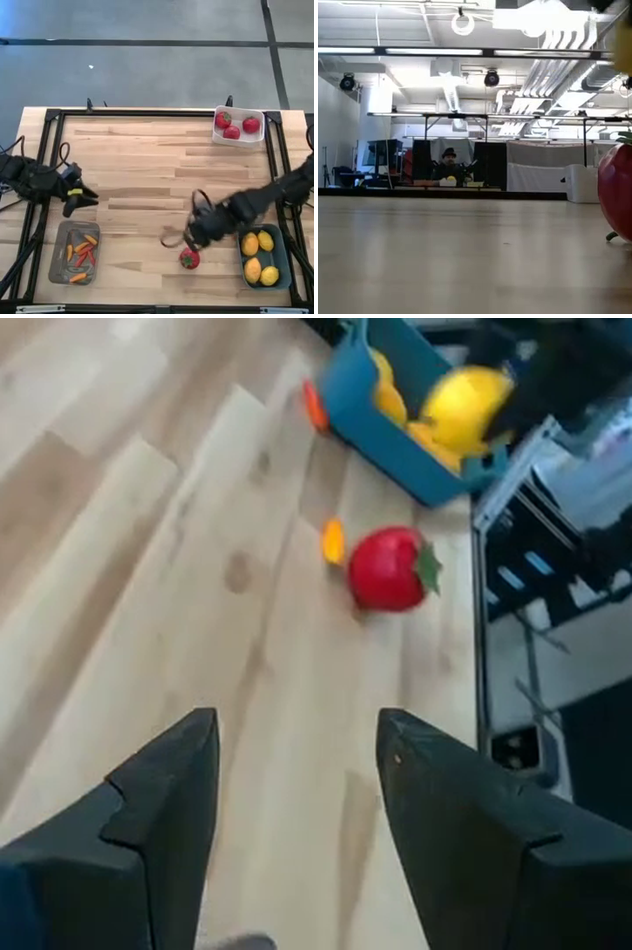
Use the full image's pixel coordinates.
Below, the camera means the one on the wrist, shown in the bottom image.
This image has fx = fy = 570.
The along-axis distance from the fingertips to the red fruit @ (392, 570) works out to 31.4 centimetres.
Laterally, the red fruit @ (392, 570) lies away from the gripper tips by 9.1 centimetres right.
